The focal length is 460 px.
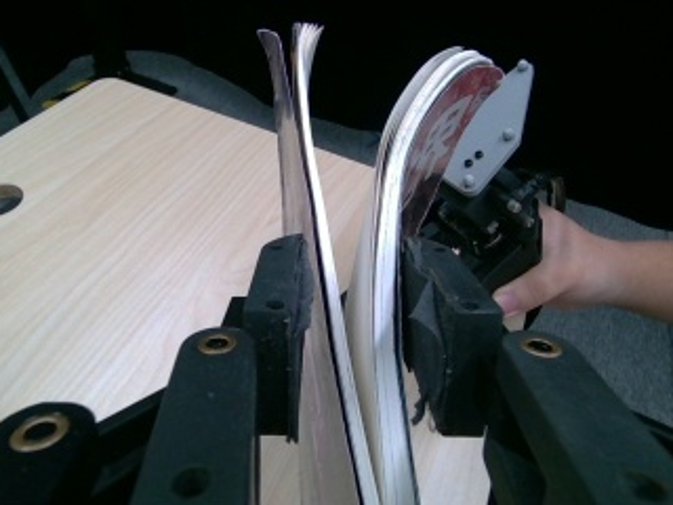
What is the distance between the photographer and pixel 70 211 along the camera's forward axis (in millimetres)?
452

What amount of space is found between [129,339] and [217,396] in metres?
0.347

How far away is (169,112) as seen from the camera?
22.78 inches

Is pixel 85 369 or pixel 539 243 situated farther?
pixel 85 369

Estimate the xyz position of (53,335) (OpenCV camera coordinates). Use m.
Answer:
(-0.231, 0.068, 0.360)

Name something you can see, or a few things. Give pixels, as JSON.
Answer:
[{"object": "magazine", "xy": [383, 243]}]

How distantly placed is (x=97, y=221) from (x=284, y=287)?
429 mm

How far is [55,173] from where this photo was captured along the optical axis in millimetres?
485

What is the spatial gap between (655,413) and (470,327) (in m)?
1.302

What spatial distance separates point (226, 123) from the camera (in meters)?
0.576

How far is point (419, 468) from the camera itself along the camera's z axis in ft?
1.069

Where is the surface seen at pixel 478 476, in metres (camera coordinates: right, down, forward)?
(0.100, 0.159, 0.327)

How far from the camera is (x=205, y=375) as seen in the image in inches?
2.49

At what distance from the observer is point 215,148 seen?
540 millimetres

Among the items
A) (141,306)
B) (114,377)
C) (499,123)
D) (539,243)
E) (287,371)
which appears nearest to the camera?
(287,371)

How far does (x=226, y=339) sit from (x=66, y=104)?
0.635m

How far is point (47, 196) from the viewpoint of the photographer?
0.462 m

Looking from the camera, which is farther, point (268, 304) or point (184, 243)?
point (184, 243)
